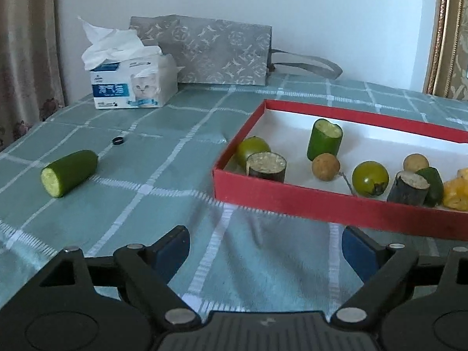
Which way the tissue box at 142,82 moves to reach the green tomato at 369,177, left or right in the image: right.
Which way the brown round fruit at 326,165 moves to reach the tissue box at 142,82, left or right in the image: left.
Looking at the image, the tissue box at 142,82 is positioned relative to the brown round fruit at 326,165 in this vertical direction: up.
The grey bag at 209,50 sits, compared with the brown round fruit at 326,165, to the left in the photo.
Toward the green tomato at 369,177, the tissue box at 142,82 must move in the image in this vertical direction: down.
Pushing the green tomato at 369,177 to the grey bag at 209,50 moves it, in depth from the camera, farther
